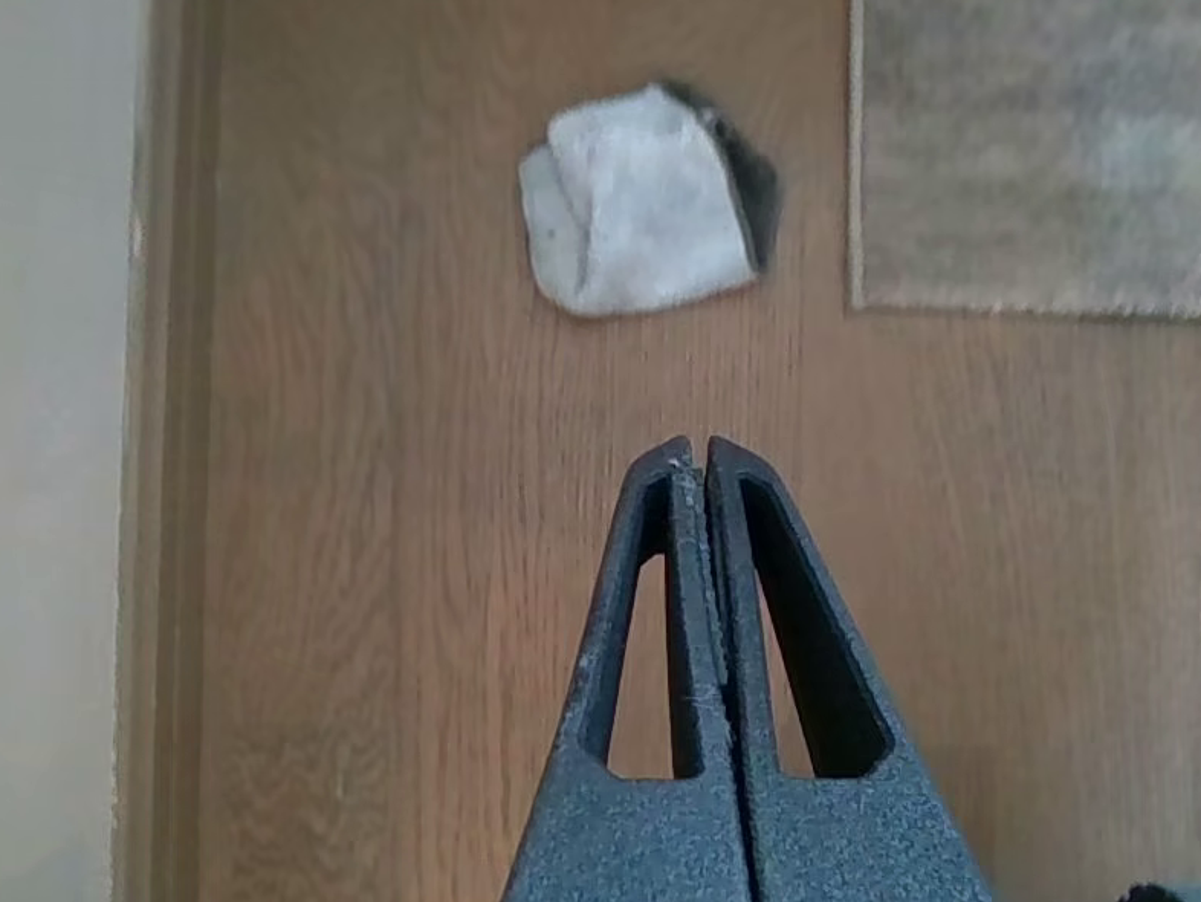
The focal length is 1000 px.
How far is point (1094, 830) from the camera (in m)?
0.623
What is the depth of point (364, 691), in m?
0.619
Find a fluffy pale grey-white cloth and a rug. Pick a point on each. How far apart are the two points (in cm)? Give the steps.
Fluffy pale grey-white cloth: pixel (636, 225), depth ≈ 58.2 cm
Rug: pixel (1172, 138), depth ≈ 61.5 cm
Offset across the image ≈ 34.2 cm
Depth offset = 61.5 − 58.2 = 3.3 cm
Distance = √(offset across the image² + depth offset²) = √(34.2² + 3.3²) = 34.4 cm
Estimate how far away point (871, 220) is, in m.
0.618
